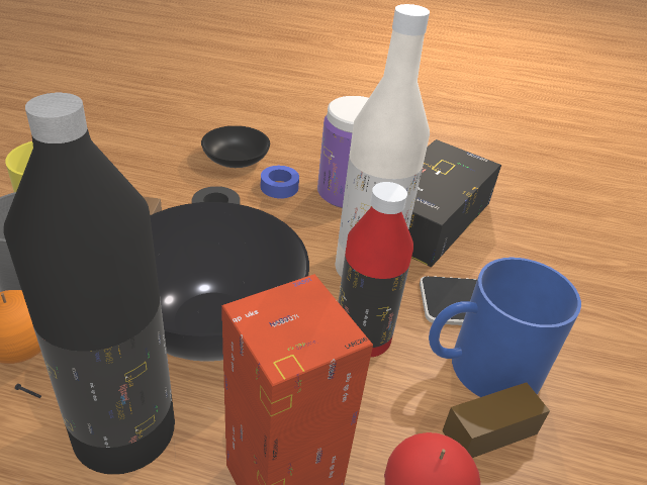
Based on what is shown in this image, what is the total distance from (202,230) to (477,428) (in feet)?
1.137

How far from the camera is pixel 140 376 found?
434 mm

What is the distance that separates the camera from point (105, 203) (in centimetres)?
35.1

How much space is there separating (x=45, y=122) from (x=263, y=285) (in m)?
0.362

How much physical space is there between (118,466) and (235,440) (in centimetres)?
10.9

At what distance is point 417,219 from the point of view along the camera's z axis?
2.313 feet

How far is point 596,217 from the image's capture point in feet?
2.758

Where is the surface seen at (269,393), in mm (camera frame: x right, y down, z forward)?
(-31, 88, 349)

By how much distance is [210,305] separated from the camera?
643mm

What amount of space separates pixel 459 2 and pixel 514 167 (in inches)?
30.58

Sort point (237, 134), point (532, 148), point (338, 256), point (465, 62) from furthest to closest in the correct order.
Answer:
point (465, 62), point (532, 148), point (237, 134), point (338, 256)

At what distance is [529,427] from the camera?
0.544 metres

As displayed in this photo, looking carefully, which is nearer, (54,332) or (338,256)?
(54,332)

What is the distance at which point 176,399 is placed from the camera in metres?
0.553

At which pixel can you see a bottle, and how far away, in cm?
(389, 127), 56.9 cm

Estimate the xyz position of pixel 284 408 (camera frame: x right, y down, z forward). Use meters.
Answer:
(-0.024, 0.100, 0.362)

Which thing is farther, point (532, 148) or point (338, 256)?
point (532, 148)

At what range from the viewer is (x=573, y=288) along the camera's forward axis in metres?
0.556

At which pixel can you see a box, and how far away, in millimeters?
(449,198), 732 millimeters
